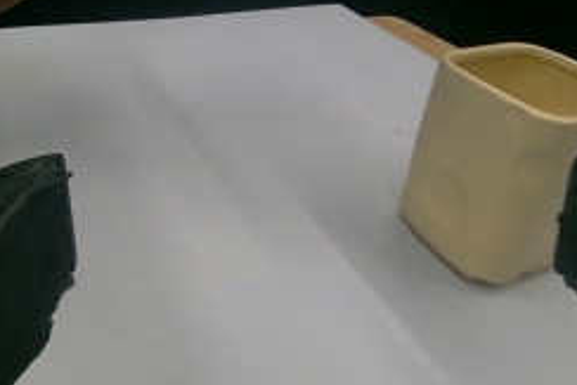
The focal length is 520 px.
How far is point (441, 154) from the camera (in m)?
0.28
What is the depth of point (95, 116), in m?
0.40
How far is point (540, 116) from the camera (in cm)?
22.3
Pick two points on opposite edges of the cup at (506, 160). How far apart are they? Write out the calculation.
Physical size ~ 13.5 cm
Edges: (452, 269), (559, 55)
Apparent size = sqrt((559 - 452)**2 + (269 - 55)**2) = 239 px
